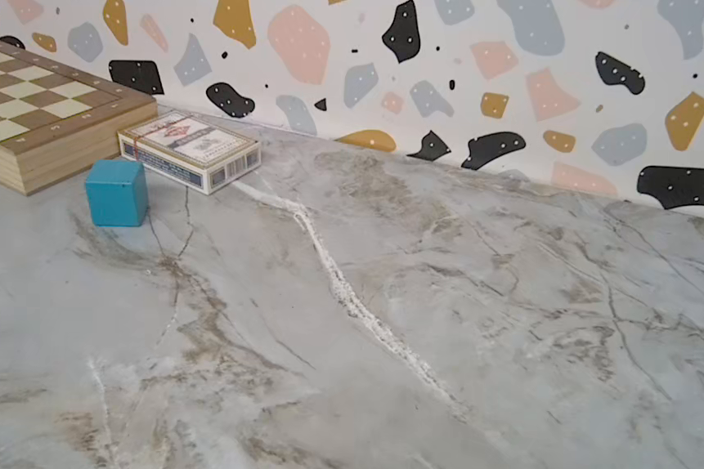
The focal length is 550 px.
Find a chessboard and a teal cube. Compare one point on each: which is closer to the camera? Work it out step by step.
Chessboard: at (19, 114), depth ≈ 38.7 cm
Teal cube: at (117, 180), depth ≈ 33.4 cm
Compare the depths: 33.4 < 38.7
Closer: teal cube
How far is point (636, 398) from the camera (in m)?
0.271
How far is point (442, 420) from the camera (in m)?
0.251
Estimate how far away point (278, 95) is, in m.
0.511
